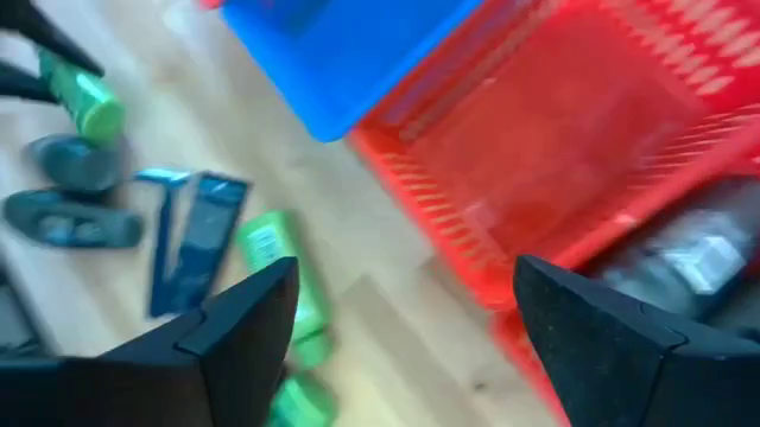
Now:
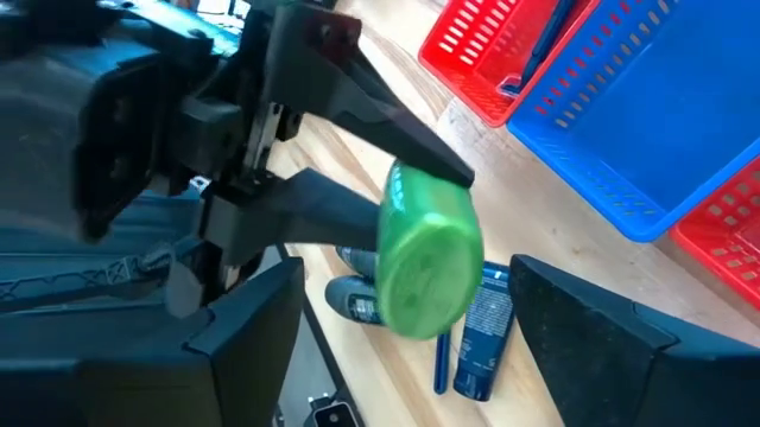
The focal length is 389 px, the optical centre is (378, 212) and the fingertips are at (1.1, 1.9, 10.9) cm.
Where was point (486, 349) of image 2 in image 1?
[201, 263]
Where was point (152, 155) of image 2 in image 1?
out of view
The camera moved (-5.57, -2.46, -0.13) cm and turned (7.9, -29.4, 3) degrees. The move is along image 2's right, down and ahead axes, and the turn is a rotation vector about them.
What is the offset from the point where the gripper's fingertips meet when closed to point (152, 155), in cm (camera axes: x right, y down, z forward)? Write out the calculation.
In image 1: out of view, so can't triangulate
Estimated depth ≈ 12.7 cm
Right of the camera = (x - centre x) × depth / focal length = (152 - 378) × 12.7 / 389 = -7.4 cm
Down from the camera = (y - centre y) × depth / focal length = (155 - 212) × 12.7 / 389 = -1.9 cm
Offset = (right, down, depth) - fingertips = (-7.4, -1.9, 12.7) - (1.1, 1.9, 10.9) = (-8.5, -3.8, 1.8) cm
Would the fingertips close on that exact spot? no
